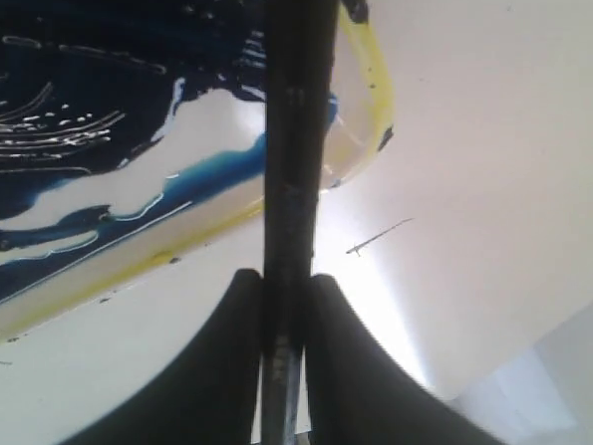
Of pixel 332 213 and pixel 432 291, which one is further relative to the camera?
pixel 432 291

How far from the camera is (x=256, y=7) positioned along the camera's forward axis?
13.0cm

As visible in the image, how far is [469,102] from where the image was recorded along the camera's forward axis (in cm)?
19.3

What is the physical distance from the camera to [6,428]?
0.915ft

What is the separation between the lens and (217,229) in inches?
7.87

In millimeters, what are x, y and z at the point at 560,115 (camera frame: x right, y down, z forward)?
(117, -47, 219)

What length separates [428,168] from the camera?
218 millimetres

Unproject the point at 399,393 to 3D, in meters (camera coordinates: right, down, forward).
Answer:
(0.015, 0.025, 0.074)

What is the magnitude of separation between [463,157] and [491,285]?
0.153m

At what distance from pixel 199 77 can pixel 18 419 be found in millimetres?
236

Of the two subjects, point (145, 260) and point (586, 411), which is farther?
point (586, 411)

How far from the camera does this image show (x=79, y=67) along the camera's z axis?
12.9 cm

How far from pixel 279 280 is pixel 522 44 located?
13.6cm

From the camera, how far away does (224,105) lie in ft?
0.500

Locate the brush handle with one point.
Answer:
(292, 186)

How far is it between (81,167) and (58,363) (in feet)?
0.436

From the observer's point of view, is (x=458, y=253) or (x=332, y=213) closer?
(x=332, y=213)

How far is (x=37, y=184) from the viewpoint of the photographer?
0.507 feet
